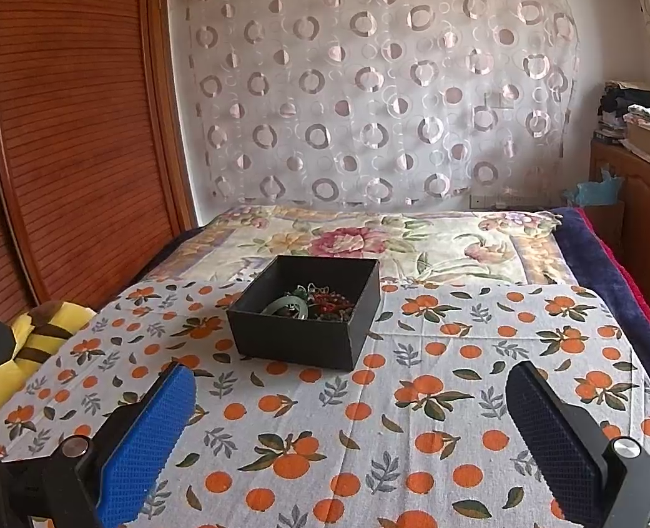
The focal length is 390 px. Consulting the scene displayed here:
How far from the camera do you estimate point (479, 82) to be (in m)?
1.789

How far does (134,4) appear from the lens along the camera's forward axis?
104.1cm

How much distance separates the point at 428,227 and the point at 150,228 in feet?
3.316

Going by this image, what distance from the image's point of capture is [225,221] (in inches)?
60.42

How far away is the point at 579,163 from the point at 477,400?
214.5cm

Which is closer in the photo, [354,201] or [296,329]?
[296,329]

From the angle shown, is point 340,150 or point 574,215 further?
point 340,150

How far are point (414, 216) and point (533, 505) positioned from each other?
1.305 m

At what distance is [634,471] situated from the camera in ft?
0.168

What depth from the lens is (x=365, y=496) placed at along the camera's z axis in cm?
23.0

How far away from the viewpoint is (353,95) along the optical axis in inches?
78.29

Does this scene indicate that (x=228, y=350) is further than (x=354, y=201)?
No

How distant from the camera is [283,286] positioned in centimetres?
47.4

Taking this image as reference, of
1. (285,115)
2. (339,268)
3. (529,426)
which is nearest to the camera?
(529,426)

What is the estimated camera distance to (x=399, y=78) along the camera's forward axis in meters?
1.891

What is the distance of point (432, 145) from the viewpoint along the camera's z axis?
2019 millimetres

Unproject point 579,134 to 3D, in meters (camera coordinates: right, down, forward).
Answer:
(1.439, -0.742, 1.751)

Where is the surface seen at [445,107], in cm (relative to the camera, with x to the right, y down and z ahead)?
(64.8, -85.9, 190.5)

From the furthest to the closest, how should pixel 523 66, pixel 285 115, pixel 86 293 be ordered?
pixel 285 115, pixel 523 66, pixel 86 293

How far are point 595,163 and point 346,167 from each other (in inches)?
57.92

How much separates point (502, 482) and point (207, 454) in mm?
227

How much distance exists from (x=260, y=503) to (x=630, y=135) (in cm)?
204.8

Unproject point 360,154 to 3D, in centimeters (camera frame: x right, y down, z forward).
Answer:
(19.9, -62.4, 212.9)
